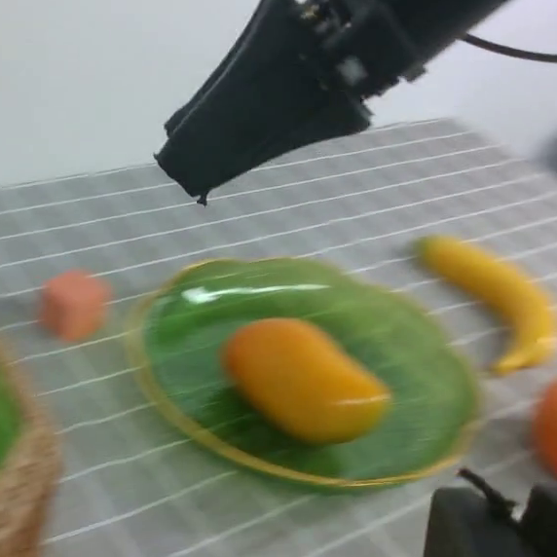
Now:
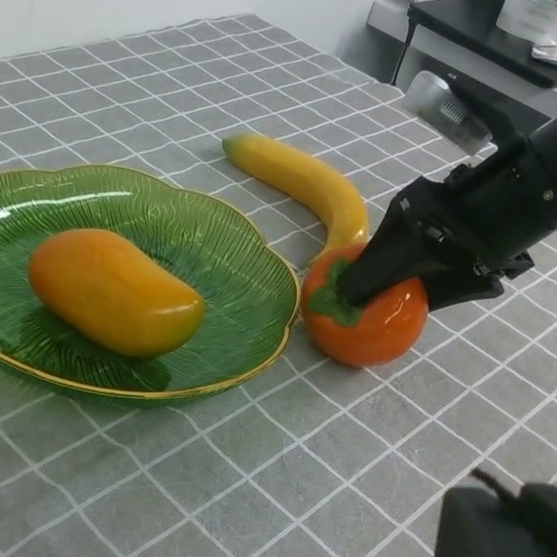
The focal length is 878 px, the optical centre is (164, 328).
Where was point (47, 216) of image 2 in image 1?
[242, 303]
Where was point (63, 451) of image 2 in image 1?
[241, 527]
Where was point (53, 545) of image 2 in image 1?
out of view
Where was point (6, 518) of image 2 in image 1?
out of view
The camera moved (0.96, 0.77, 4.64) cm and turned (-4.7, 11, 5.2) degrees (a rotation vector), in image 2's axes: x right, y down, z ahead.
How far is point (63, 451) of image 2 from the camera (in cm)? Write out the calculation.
Same point in image 1: (241, 527)
Lens distortion: small
Without the rotation = (241, 527) rotated by (4.7, -11, -5.2) degrees = (86, 452)
Shift in x = 86 - 63 = 23 px
Pixels from centre = 86 - 164 = -78 px
Depth = (focal length * move right - pixels from centre * move ahead) / shift = (878 * 0.96 - (-78) * 4.64) / 23 = (842.88 - (-361.92)) / 23 = 1204.8 / 23 = 52.4 cm
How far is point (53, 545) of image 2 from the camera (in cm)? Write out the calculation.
Same point in image 1: out of view, so can't triangulate
Estimated depth ≈ 46.5 cm
